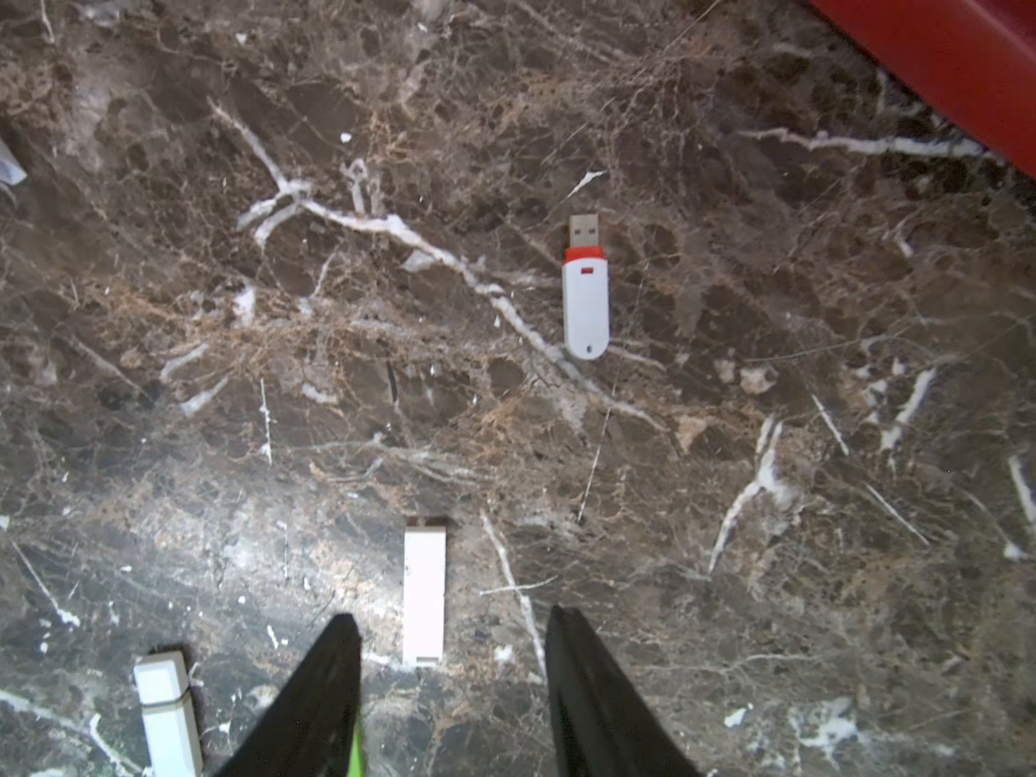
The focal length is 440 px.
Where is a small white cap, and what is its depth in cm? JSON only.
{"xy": [161, 678], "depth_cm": 18.7}
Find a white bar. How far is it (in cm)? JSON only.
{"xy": [425, 538], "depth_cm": 18.6}
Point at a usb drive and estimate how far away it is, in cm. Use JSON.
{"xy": [584, 273], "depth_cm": 17.9}
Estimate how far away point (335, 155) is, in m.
0.181
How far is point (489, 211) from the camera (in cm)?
18.4
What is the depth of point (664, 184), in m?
0.185
